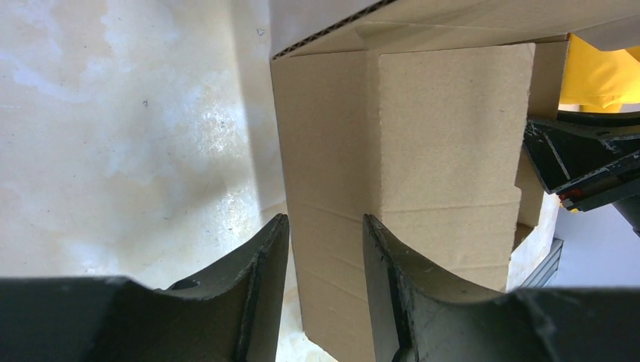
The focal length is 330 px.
Prompt: What's the camera depth reading for point (313,326)? In m, please.
Response: 0.21

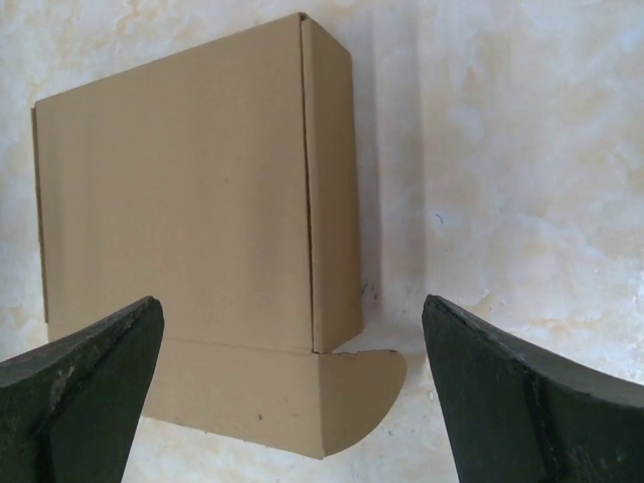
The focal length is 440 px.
Prompt: What's the camera depth reading for point (587,150)? In m, please.
Response: 0.23

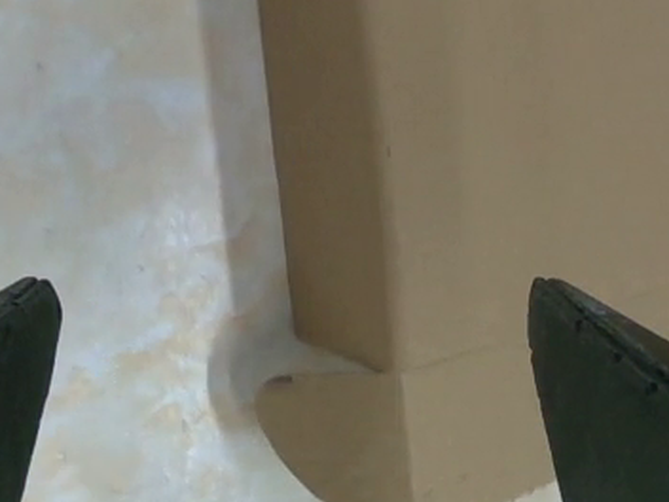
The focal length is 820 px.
Prompt: What's the camera depth reading for point (213,281)? In m, please.
Response: 0.29

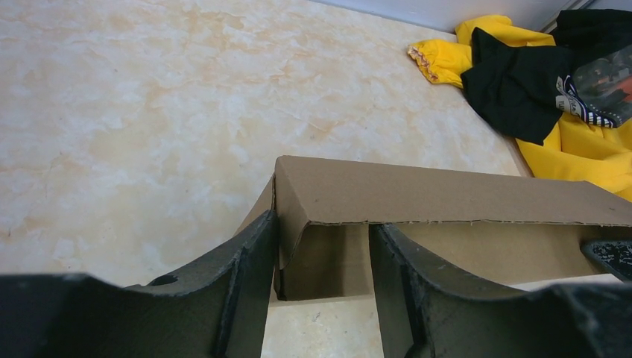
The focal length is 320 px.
Prompt: What's the camera depth reading for point (91,64)? In m, please.
Response: 0.34

